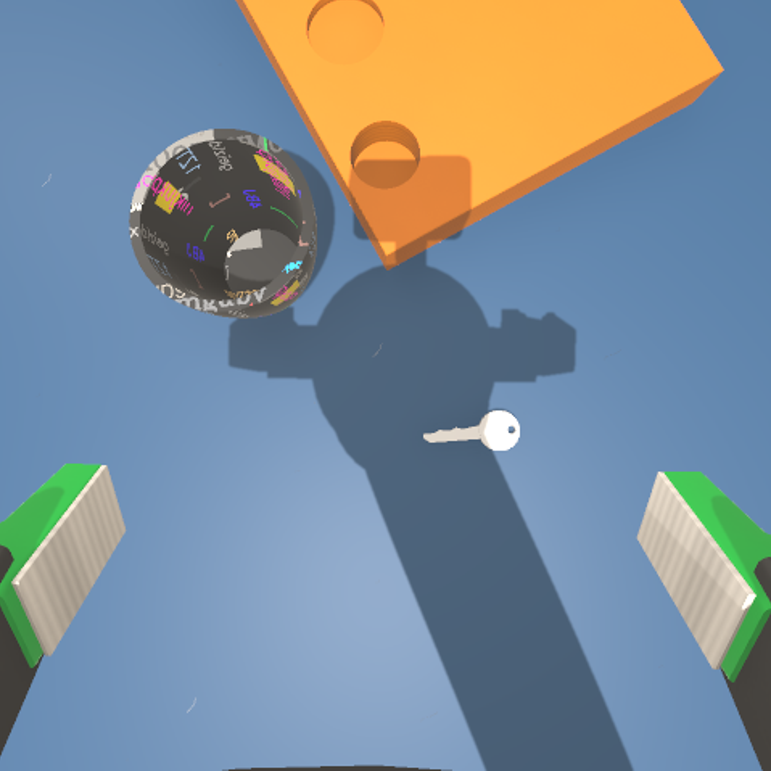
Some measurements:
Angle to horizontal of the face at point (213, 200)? roughly 79 deg
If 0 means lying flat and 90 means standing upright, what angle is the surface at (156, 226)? roughly 85 deg
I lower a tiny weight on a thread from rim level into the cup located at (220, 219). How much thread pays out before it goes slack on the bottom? roughly 0.069 m
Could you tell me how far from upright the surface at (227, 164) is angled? roughly 7 deg
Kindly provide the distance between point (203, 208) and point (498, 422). roughly 0.179 m
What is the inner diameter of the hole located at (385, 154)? roughly 0.034 m
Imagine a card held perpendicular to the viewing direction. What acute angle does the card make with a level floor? roughly 4 deg
